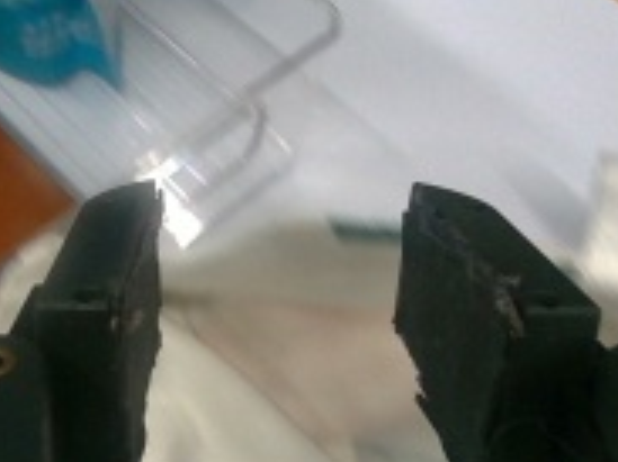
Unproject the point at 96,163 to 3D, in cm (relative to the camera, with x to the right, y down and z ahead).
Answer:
(-8.3, -2.7, 28.0)

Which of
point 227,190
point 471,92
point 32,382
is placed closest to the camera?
point 32,382

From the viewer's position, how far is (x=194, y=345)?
183mm

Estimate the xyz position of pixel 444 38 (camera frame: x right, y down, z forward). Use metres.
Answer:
(0.061, -0.089, 0.347)

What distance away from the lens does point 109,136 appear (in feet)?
0.943

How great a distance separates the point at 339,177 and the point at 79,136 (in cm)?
10.5

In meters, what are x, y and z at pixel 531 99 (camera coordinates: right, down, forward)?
(0.097, -0.058, 0.337)

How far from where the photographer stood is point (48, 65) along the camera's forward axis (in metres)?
0.278

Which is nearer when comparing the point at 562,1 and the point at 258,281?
the point at 258,281

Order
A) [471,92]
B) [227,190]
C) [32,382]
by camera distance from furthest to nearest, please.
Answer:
1. [471,92]
2. [227,190]
3. [32,382]

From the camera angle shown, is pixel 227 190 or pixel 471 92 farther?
pixel 471 92

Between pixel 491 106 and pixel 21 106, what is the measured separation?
7.89 inches

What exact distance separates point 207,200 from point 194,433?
0.400 ft

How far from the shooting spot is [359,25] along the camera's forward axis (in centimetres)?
34.2

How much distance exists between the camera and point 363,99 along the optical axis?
1.051 feet

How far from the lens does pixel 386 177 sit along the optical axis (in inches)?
11.93

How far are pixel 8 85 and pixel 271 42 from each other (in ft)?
0.381

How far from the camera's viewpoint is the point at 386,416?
0.632ft

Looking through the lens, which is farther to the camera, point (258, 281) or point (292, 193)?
point (292, 193)

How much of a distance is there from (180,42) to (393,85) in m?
0.095

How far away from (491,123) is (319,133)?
3.00 inches

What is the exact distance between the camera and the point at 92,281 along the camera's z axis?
74 mm

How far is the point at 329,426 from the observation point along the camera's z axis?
18.7 cm
